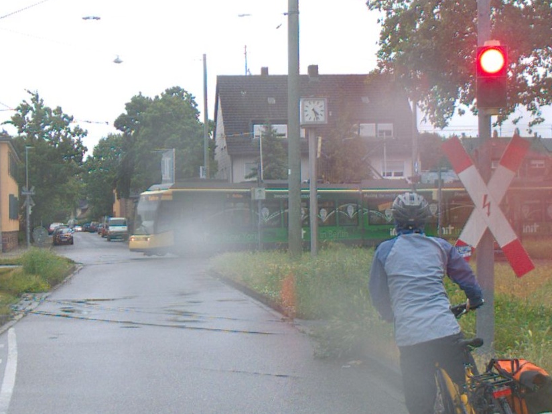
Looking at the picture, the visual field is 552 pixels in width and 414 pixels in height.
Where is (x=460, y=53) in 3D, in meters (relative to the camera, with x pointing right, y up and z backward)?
(6.03, 4.82, -36.24)

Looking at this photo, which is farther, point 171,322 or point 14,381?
point 171,322

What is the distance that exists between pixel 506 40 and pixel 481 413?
31749 millimetres

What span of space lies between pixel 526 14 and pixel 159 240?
19.0 metres

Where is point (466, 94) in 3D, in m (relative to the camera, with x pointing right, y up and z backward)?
(7.09, 4.04, -41.34)

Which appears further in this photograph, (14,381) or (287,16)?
(287,16)

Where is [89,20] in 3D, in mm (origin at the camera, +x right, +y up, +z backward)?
(-4142, 3950, -23800)

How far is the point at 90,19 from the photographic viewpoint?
930 inches

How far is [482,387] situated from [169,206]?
1693 inches

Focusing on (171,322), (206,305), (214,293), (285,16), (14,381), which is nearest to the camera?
(14,381)

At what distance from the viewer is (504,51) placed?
38.1m

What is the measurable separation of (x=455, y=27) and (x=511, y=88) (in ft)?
12.2

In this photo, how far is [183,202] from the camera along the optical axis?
48824 mm

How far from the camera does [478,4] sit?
3449cm

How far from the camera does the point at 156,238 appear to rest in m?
48.2

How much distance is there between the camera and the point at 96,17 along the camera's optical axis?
23.8 meters

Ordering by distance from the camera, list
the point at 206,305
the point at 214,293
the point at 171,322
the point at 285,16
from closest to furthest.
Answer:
the point at 171,322 → the point at 206,305 → the point at 214,293 → the point at 285,16

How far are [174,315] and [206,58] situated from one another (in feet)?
177

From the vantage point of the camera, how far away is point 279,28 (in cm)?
2806

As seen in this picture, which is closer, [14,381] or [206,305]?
[14,381]

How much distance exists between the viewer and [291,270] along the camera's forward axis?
23210mm

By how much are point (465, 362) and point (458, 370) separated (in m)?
0.06

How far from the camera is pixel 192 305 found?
19634 mm
